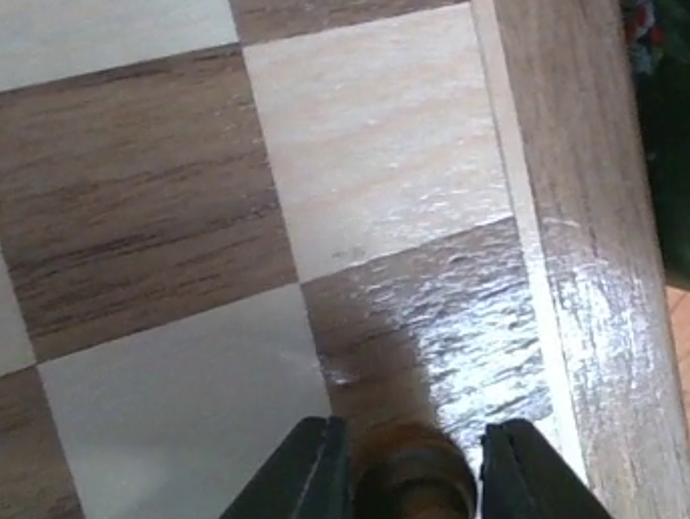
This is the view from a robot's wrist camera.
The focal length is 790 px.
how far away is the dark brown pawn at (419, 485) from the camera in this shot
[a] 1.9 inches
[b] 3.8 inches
[b] 3.8 inches
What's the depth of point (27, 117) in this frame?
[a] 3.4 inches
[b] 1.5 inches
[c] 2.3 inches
[a] 3.4 inches
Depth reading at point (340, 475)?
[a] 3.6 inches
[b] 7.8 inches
[a] 3.6 inches
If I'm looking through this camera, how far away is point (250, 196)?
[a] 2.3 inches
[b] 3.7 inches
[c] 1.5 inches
[b] 3.7 inches
